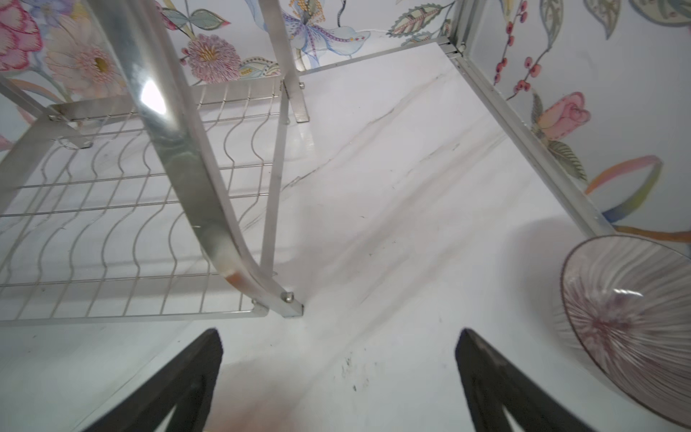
The rack at <94, 219> lies at roughly 32.4 centimeters from the camera.
From the hand's current position, the rack at <94, 219> is to the left.
